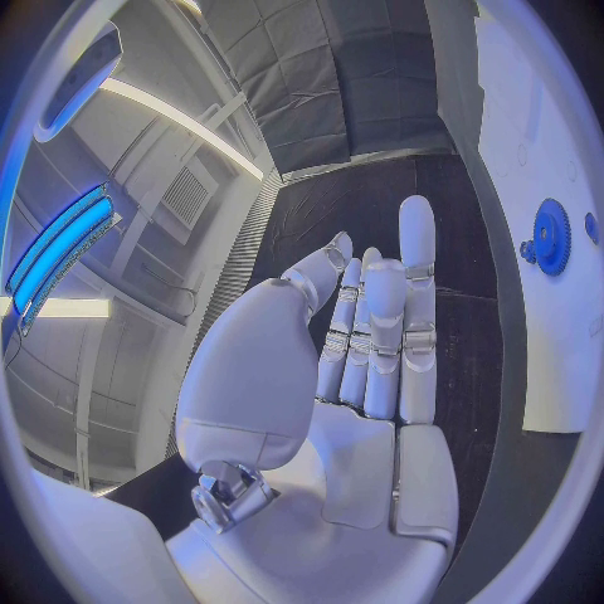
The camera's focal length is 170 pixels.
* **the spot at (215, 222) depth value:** 180.4 cm
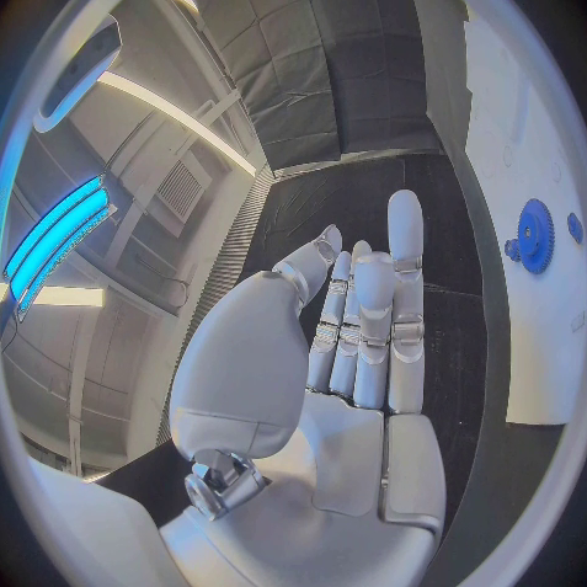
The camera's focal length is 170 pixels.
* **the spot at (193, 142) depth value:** 136.2 cm
